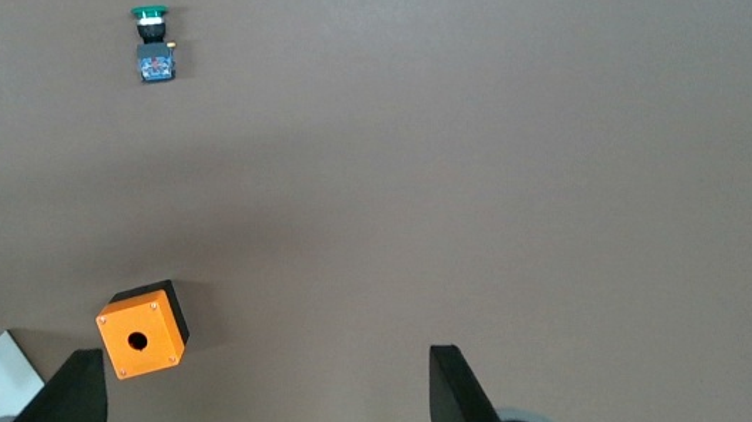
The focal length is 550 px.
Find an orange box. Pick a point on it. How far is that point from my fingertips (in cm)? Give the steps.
Where the fingertips would meet: at (268, 357), depth ≈ 16.4 cm
Orange box: at (144, 331), depth ≈ 60.2 cm
Forward = object depth - fingertip depth = 60.2 - 16.4 = 43.8 cm
Right of the fingertips ≈ -16.4 cm
Down from the fingertips ≈ 13.2 cm
Total distance = √(forward² + right² + down²) = √(43.8² + (-16.4)² + 13.2²) = 48.6 cm
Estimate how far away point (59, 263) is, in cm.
65.5
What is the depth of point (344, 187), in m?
0.641
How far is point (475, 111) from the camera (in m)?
0.627
